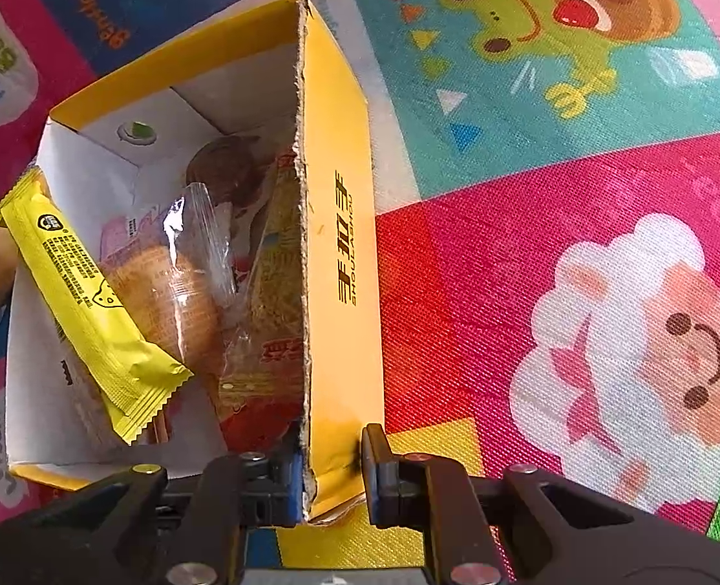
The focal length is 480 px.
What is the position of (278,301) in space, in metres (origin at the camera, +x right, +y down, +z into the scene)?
(-0.036, 0.004, 0.211)

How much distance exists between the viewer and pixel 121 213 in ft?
0.727

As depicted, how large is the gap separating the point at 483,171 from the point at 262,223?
10.6cm

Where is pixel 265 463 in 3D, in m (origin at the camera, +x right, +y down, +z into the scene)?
(-0.020, 0.036, 0.096)

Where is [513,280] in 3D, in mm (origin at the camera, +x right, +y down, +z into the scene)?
(66, -6, 198)

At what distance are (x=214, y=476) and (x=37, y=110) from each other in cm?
38.8

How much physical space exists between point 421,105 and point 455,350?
124 millimetres

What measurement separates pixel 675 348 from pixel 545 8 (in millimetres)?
192

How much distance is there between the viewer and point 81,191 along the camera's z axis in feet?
0.651

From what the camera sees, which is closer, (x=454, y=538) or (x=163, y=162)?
(x=454, y=538)

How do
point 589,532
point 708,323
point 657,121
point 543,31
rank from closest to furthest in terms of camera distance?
point 589,532, point 708,323, point 657,121, point 543,31

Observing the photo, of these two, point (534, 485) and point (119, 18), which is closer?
point (534, 485)

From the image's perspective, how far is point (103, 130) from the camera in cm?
20.4

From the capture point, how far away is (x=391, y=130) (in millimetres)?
232

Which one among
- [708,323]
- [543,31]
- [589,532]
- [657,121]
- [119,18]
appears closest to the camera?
[589,532]

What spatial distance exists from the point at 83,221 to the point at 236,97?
0.093 meters

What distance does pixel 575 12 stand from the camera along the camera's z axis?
0.217 metres

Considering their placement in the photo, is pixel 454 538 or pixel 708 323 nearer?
pixel 454 538

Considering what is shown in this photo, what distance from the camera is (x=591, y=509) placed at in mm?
71

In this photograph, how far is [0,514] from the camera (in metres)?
0.270

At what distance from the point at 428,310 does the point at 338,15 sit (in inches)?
7.56

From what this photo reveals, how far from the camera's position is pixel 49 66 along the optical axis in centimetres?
29.2

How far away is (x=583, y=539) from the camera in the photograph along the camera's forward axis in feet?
0.196
